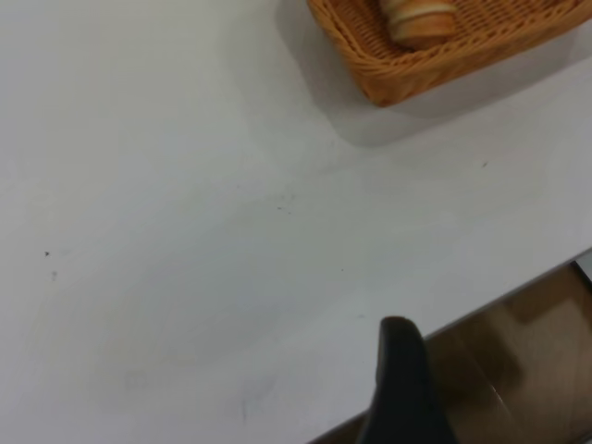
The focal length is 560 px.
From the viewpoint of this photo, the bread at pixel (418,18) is 50.0 cm away.
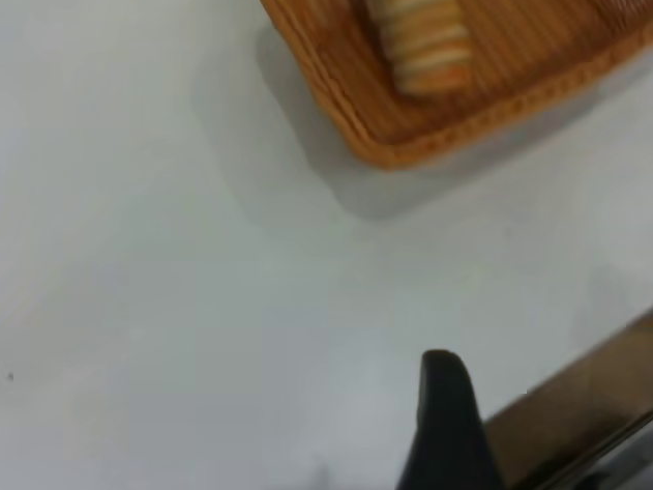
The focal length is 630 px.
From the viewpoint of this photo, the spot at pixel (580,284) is 47.1 cm away.
